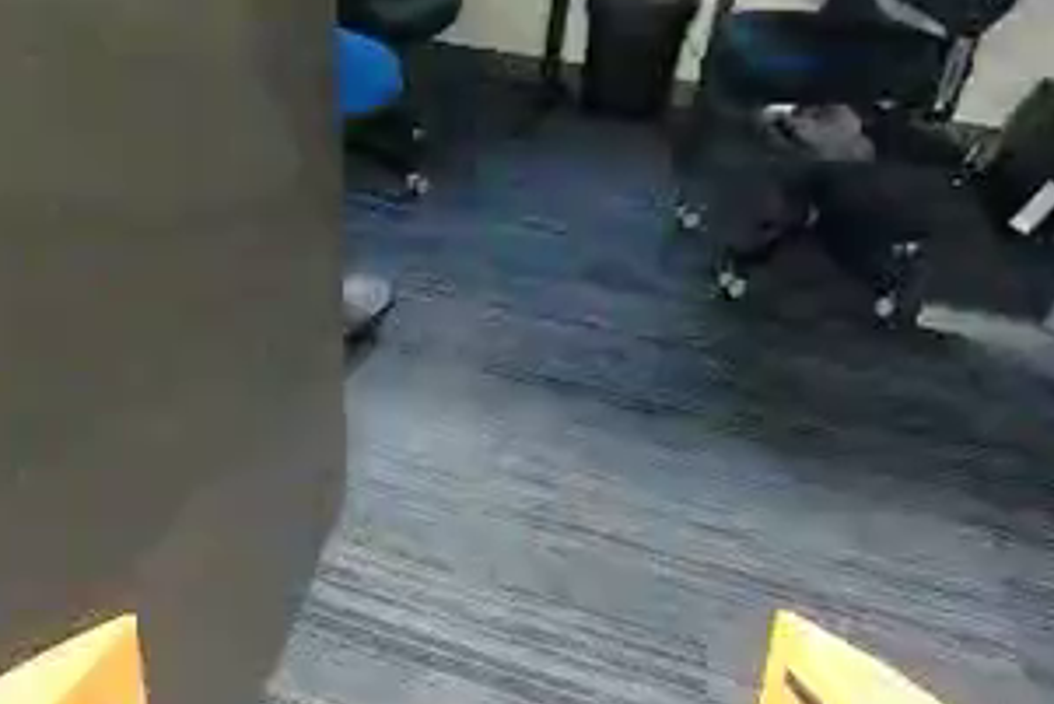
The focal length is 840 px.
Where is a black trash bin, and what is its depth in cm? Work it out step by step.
Position in the image: (639, 19)
Edges: (589, 44), (680, 51)
Size in the image = sqrt((680 - 589)^2 + (51 - 44)^2) = 91 px
Real size ≈ 31.0 cm
Depth = focal length * real size / size in the image = 840 * 31.0 / 91 = 286.2 cm
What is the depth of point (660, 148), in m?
2.733
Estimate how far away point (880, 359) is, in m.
1.859
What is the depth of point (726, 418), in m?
1.676
